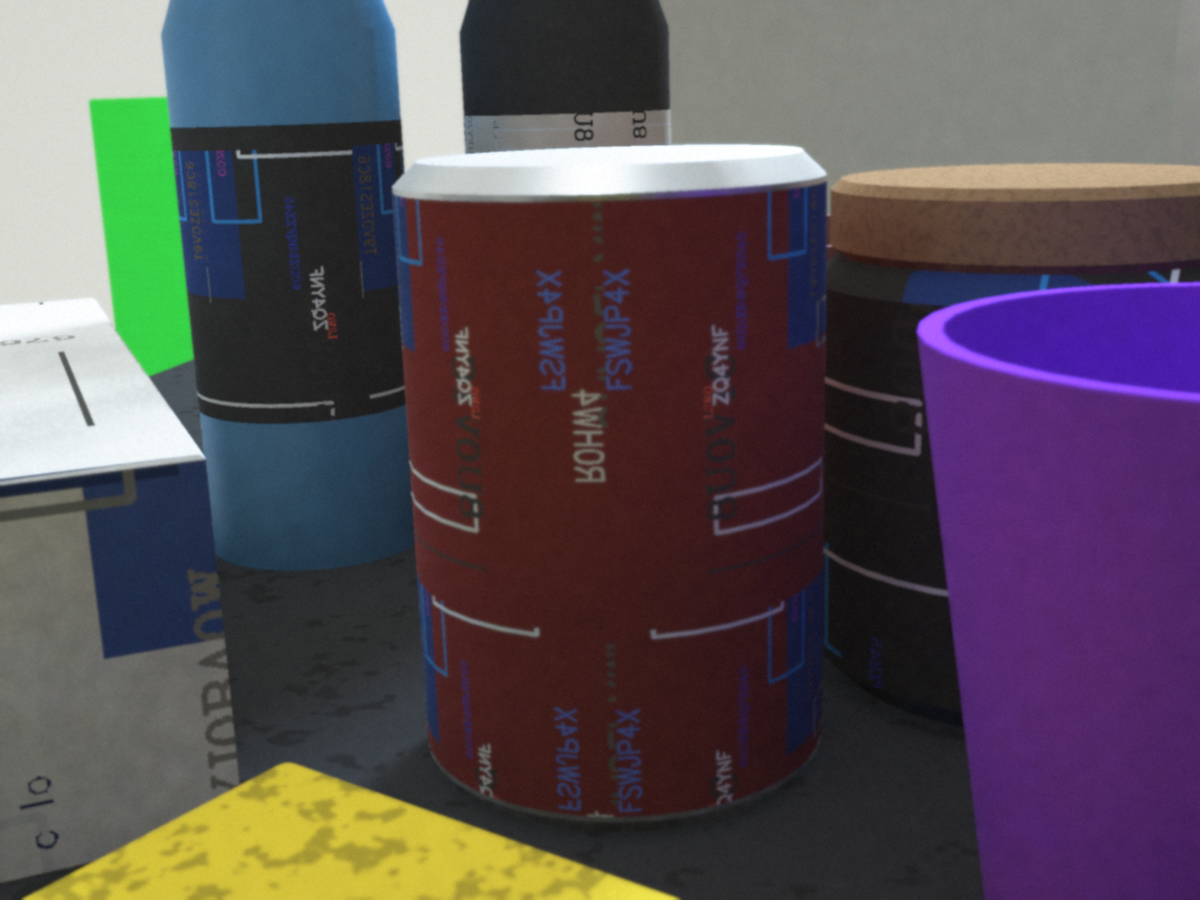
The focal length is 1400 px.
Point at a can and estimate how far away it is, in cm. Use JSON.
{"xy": [617, 474], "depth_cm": 21.6}
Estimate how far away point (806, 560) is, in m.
0.238
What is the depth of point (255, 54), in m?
0.339
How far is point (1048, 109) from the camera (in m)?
3.963
